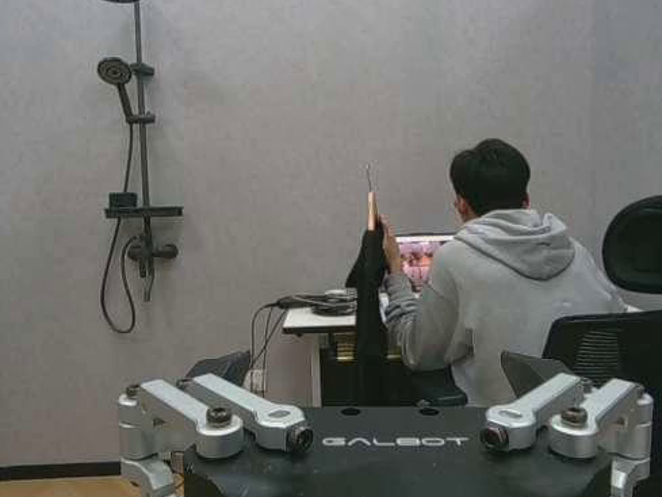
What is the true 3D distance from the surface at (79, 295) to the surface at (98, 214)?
0.35m.
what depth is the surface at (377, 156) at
2.21m.
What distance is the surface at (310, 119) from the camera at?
2.20m.
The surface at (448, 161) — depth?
2.19m.
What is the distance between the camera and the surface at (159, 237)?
2.24m.
